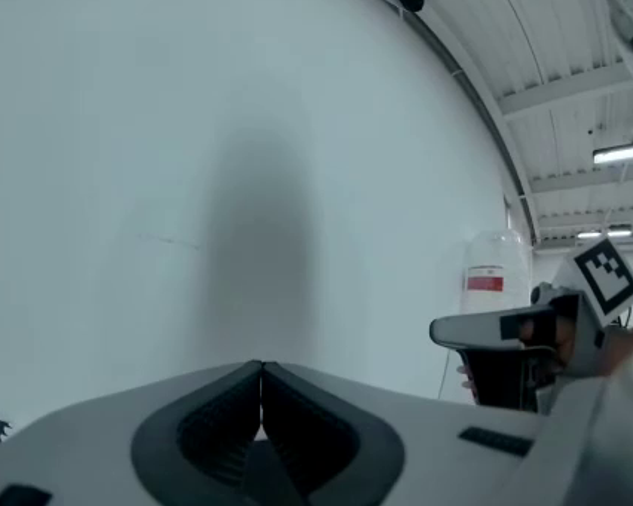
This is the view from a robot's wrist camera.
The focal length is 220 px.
<question>What's the camera's distance to pixel 428,373 (mm)? Just the number.</question>
<answer>805</answer>
<question>Need the closer of pixel 413,192 and pixel 434,152 to the camera.</question>
<answer>pixel 413,192</answer>
<question>closest to cam between pixel 125,380 and pixel 336,227?</question>
<answer>pixel 125,380</answer>
